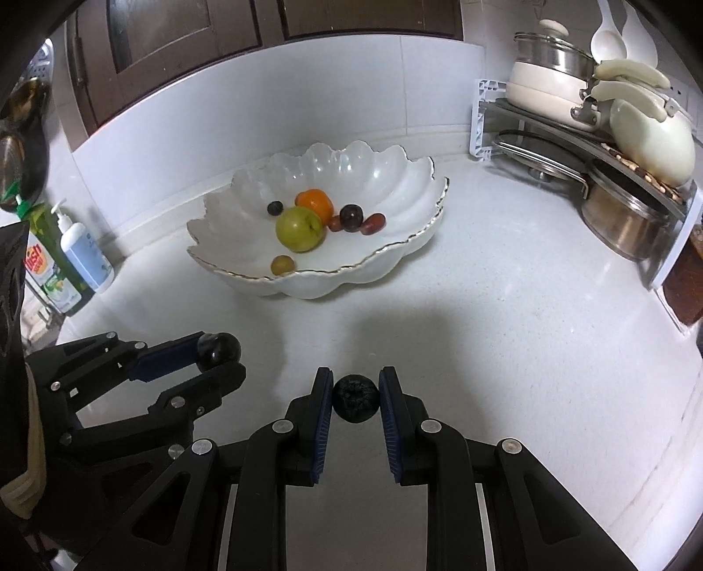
depth check: the surface at column 313, row 357 vs the surface at column 166, row 193, which is farther surface at column 166, row 193
Is the surface at column 570, row 210 nearer the camera than the surface at column 521, row 261, or is it the reverse? surface at column 521, row 261
From the camera, how far is the surface at column 419, row 495 in cm? Round it. Number only. 14
How far from the camera would you say the surface at column 150, row 433 is in cm? Round it. Number only. 8
Less than 10 centimetres from the camera: is that where the surface at column 574, row 192 is? no
